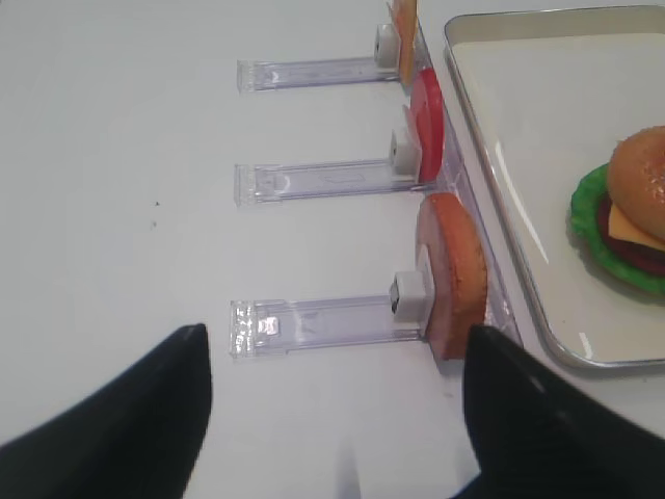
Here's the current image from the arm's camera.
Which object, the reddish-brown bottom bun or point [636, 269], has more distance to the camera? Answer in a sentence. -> Point [636, 269] is the more distant one.
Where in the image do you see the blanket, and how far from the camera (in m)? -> No blanket in view, so I can't say.
